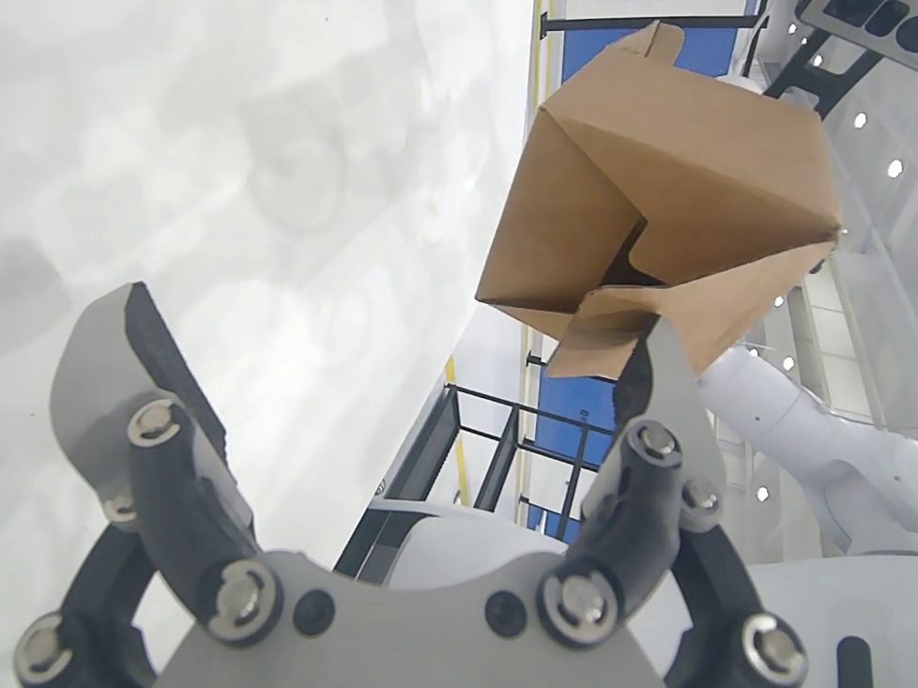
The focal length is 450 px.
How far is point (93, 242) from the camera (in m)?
0.146
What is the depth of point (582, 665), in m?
0.052
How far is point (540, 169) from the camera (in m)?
0.138
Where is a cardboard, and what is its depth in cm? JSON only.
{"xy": [725, 174], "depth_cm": 11.1}
